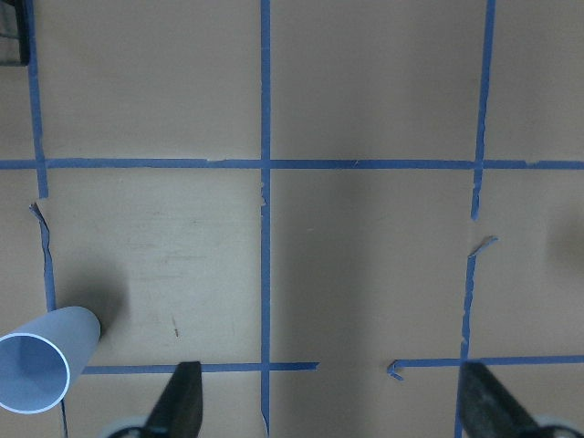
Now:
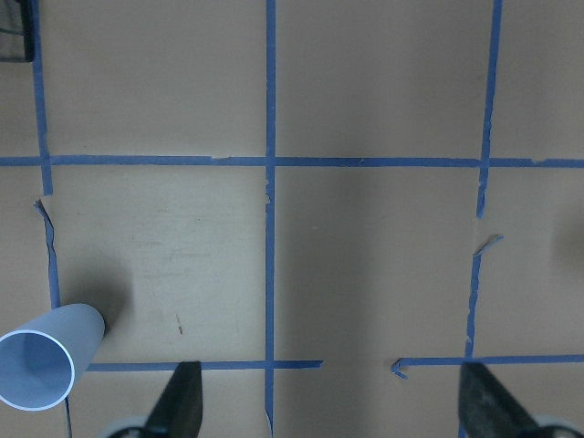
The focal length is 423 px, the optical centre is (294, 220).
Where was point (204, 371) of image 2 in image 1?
[202, 373]
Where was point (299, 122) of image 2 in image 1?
[294, 125]
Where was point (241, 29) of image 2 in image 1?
[235, 32]
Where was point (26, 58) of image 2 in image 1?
[21, 62]
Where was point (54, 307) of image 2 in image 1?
[50, 309]
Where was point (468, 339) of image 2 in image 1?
[463, 341]
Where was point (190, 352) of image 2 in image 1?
[186, 354]
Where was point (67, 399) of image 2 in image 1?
[62, 402]
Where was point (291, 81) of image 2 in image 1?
[286, 84]
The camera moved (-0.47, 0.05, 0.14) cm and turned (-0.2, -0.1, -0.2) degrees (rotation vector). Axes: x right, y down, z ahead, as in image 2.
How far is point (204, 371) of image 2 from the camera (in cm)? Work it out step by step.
Same point in image 1: (202, 373)
Lens distortion: small
With the camera's turn undone = (202, 373) rotated by (0.2, 0.1, 0.2) degrees = (202, 371)
Disparity in x = 202 - 204 = -2 px, too small to triangulate
Depth by eye ≈ 50.0 cm
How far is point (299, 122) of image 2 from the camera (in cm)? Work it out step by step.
Same point in image 1: (294, 125)
Lens distortion: small
With the camera's turn undone = (294, 125) rotated by (0.2, 0.1, 0.2) degrees = (295, 123)
Disparity in x = 295 - 299 = -4 px, too small to triangulate
Depth by eye ≈ 46.0 cm
